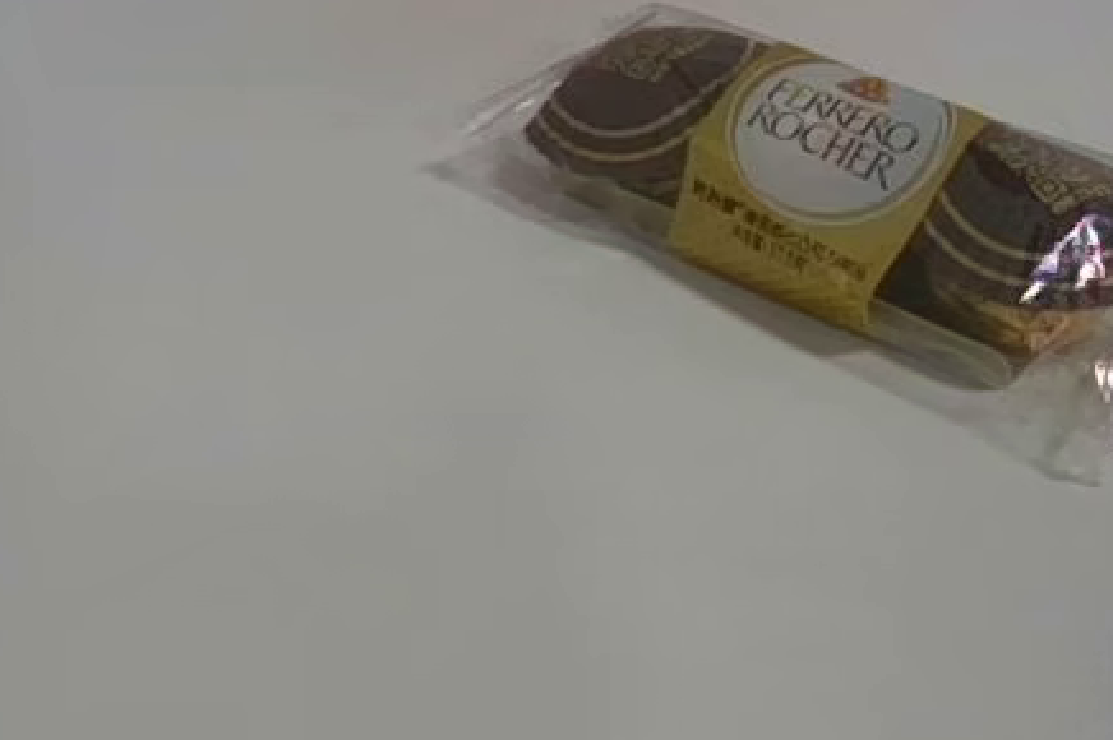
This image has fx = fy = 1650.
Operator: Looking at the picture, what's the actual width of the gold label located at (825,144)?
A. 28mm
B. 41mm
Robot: B
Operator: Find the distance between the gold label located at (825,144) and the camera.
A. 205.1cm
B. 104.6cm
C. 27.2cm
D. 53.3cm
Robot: C
